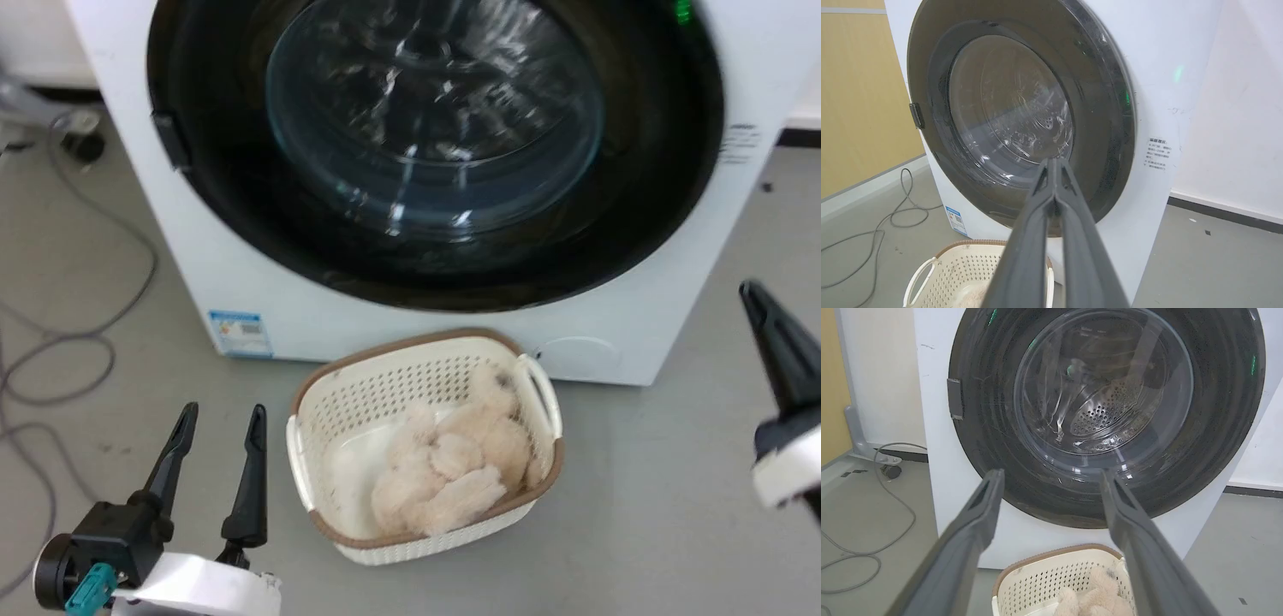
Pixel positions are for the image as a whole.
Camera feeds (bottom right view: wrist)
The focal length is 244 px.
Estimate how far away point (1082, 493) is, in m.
0.490
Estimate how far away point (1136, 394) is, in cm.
46.1
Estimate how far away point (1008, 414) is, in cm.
43.4
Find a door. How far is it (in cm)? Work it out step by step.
Pixel: (978, 412)
Opposite edges: (963, 409), (1257, 409)
Apparent size = 1257 - 963 = 294 px
True size ~ 47.7 cm
Depth = focal length * true size / apparent size = 244 * 47.7 / 294 = 39.6 cm
